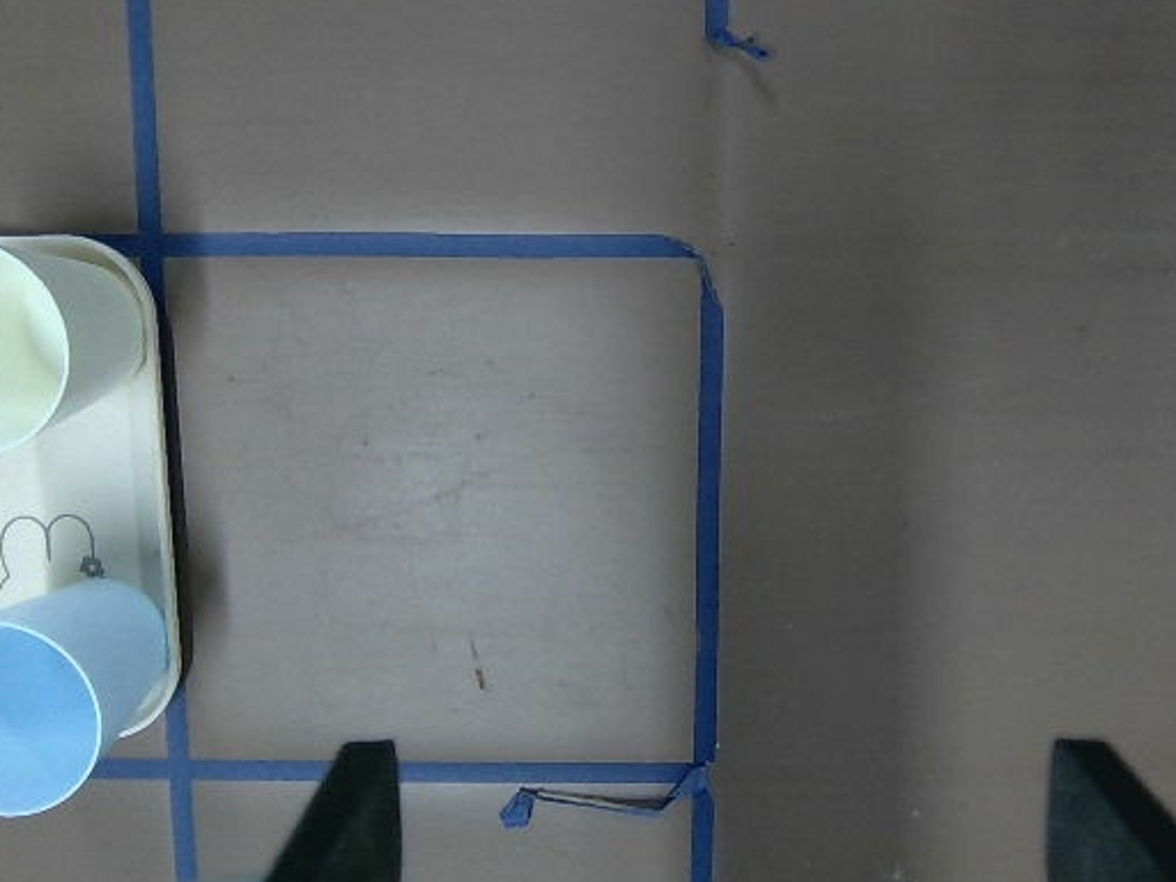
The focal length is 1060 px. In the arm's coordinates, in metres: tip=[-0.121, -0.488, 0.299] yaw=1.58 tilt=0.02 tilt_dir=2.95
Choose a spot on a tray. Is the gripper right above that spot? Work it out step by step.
Tray: at (51, 513)
Spot straight below the gripper: (682, 447)
Offset right in the image ≈ -0.280 m
Offset up in the image ≈ -0.023 m
Image right, in the arm's axes = (cos(yaw), sin(yaw)) = (cos(1.58), sin(1.58)) = (-0.009, 1.000)
Image up, in the arm's axes = (-sin(yaw), cos(yaw)) = (-1.000, -0.009)
Move = offset right × image right + offset up × image up = -0.280 × (-0.009, 1.000) + (-0.023) × (-1.000, -0.009) = (0.026, -0.280) m
Goal = tip + move = (-0.121, -0.488) + (0.026, -0.280) = (-0.095, -0.768) m
Distance to move = √(0.026² + (-0.280)²) = 0.281 m
Lined up (within 0.02 m)? 0.281 ≥ 0.02, so no
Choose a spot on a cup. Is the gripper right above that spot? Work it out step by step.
Cup: at (26, 694)
Spot straight below the gripper: (682, 447)
Offset right in the image ≈ -0.281 m
Offset up in the image ≈ -0.096 m
Image right, in the arm's axes = (cos(yaw), sin(yaw)) = (cos(1.58), sin(1.58)) = (-0.009, 1.000)
Image up, in the arm's axes = (-sin(yaw), cos(yaw)) = (-1.000, -0.009)
Move = offset right × image right + offset up × image up = -0.281 × (-0.009, 1.000) + (-0.096) × (-1.000, -0.009) = (0.099, -0.280) m
Goal = tip + move = (-0.121, -0.488) + (0.099, -0.280) = (-0.022, -0.768) m
Distance to move = √(0.099² + (-0.280)²) = 0.297 m
Lined up (within 0.02 m)? 0.297 ≥ 0.02, so no
